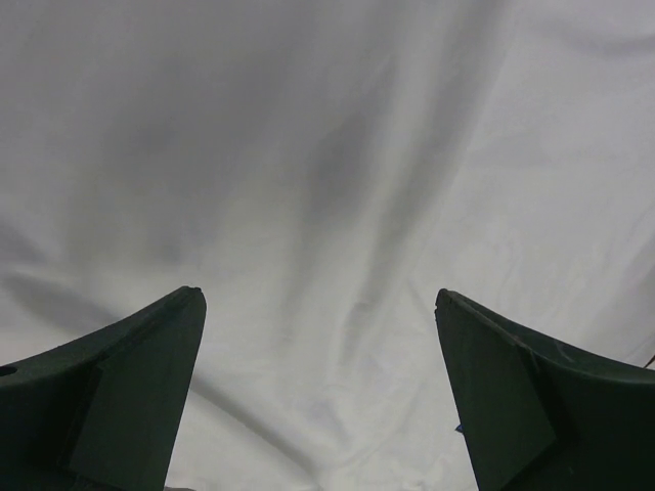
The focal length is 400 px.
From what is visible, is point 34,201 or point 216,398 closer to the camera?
point 34,201

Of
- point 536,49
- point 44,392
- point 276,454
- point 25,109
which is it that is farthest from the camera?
point 276,454

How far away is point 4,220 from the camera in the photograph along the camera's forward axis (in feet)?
0.434

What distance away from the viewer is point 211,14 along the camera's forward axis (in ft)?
0.410

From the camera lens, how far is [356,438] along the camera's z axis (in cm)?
28.5

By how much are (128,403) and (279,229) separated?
0.317 ft

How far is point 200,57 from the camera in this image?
130mm

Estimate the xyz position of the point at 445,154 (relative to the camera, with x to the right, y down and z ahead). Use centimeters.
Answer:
(5.5, -4.3, 18.8)

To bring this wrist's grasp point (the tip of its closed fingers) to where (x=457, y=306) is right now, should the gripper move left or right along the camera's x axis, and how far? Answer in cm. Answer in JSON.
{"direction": "right", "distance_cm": 4.4}

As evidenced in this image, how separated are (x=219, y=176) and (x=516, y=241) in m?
0.181

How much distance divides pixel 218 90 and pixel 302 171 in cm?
4.5

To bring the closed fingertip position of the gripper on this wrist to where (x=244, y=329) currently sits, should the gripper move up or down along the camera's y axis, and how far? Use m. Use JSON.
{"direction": "down", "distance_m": 0.022}

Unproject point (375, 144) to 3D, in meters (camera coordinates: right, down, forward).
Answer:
(0.020, -0.044, 0.171)

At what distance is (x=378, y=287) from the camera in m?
0.215

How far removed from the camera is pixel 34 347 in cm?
15.9

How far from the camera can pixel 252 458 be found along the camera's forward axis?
251 millimetres

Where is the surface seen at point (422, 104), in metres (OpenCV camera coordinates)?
(0.040, -0.060, 0.169)

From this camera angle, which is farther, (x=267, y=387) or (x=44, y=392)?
(x=267, y=387)

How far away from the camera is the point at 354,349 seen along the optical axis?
234mm

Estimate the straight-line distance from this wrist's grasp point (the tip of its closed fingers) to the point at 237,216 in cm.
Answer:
4.8

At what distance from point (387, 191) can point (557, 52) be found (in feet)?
0.331

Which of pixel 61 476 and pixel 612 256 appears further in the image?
pixel 612 256

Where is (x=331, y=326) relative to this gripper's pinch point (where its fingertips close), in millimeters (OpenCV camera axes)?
(5, 24, 67)

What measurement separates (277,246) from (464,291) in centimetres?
12.8

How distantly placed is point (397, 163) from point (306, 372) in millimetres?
127

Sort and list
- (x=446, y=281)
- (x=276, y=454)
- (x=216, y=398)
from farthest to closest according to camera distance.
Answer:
1. (x=276, y=454)
2. (x=446, y=281)
3. (x=216, y=398)

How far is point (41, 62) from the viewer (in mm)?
115
